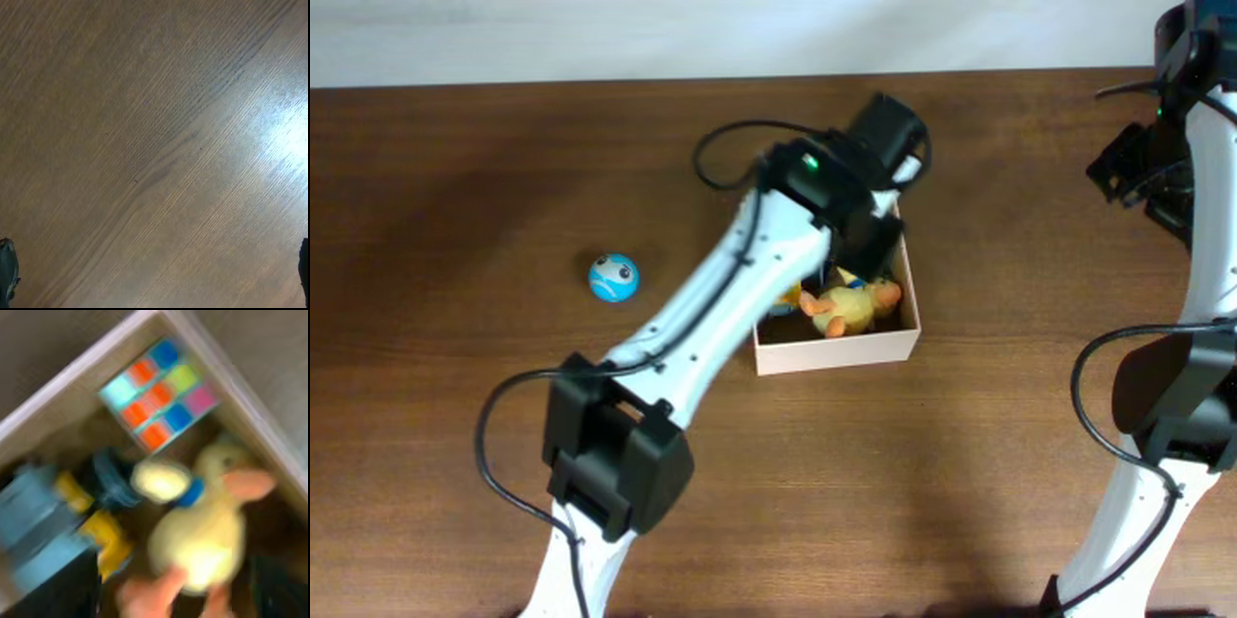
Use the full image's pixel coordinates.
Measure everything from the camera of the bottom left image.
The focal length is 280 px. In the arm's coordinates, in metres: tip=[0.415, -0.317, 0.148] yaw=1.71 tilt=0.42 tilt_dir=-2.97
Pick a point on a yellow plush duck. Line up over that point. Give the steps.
Yellow plush duck: at (202, 523)
Where the gripper would land: (178, 507)
Error right in the image ≈ 0.016 m
Error up in the image ≈ -0.009 m
Image right, in the arm's axes = (cos(yaw), sin(yaw)) = (cos(1.71), sin(1.71)) = (-0.139, 0.990)
Image up, in the arm's axes = (-sin(yaw), cos(yaw)) = (-0.990, -0.139)
Move = error right × image right + error up × image up = 0.016 × (-0.139, 0.990) + (-0.009) × (-0.990, -0.139) = (0.007, 0.017) m
Target = tip + move = (0.415, -0.317) + (0.007, 0.017) = (0.422, -0.300) m
Distance to move = √(0.007² + 0.017²) = 0.018 m
Lined up already (within 0.02 m)? 0.018 < 0.02, so yes
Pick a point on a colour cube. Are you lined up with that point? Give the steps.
Colour cube: at (158, 391)
Where the gripper would land: (178, 507)
Error right in the image ≈ -0.014 m
Error up in the image ≈ 0.078 m
Image right, in the arm's axes = (cos(yaw), sin(yaw)) = (cos(1.71), sin(1.71)) = (-0.139, 0.990)
Image up, in the arm's axes = (-sin(yaw), cos(yaw)) = (-0.990, -0.139)
Move = error right × image right + error up × image up = -0.014 × (-0.139, 0.990) + 0.078 × (-0.990, -0.139) = (-0.075, -0.025) m
Target = tip + move = (0.415, -0.317) + (-0.075, -0.025) = (0.340, -0.342) m
Distance to move = √((-0.075)² + (-0.025)²) = 0.079 m
Lined up (within 0.02 m)? 0.079 ≥ 0.02, so no
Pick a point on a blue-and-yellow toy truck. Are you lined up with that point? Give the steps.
Blue-and-yellow toy truck: at (43, 527)
Where the gripper would land: (178, 507)
Error right in the image ≈ -0.087 m
Error up in the image ≈ -0.012 m
Image right, in the arm's axes = (cos(yaw), sin(yaw)) = (cos(1.71), sin(1.71)) = (-0.139, 0.990)
Image up, in the arm's axes = (-sin(yaw), cos(yaw)) = (-0.990, -0.139)
Move = error right × image right + error up × image up = -0.087 × (-0.139, 0.990) + (-0.012) × (-0.990, -0.139) = (0.024, -0.084) m
Target = tip + move = (0.415, -0.317) + (0.024, -0.084) = (0.439, -0.401) m
Distance to move = √(0.024² + (-0.084)²) = 0.087 m
Lined up (within 0.02 m)? 0.087 ≥ 0.02, so no
